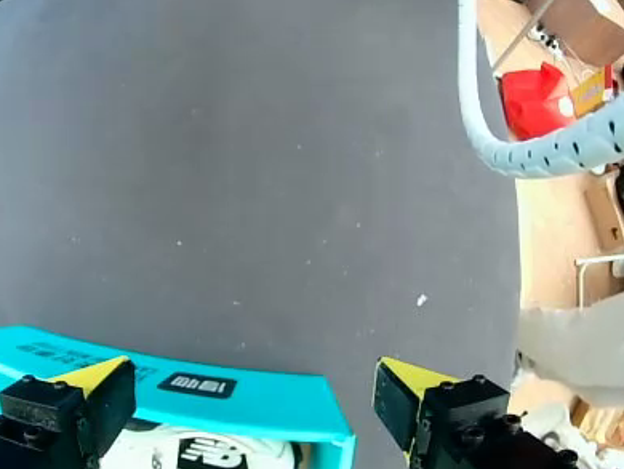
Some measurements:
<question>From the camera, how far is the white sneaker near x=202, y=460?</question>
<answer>0.242 metres.</answer>
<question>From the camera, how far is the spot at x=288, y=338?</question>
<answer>0.318 metres.</answer>
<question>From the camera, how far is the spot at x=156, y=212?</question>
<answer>0.325 metres.</answer>
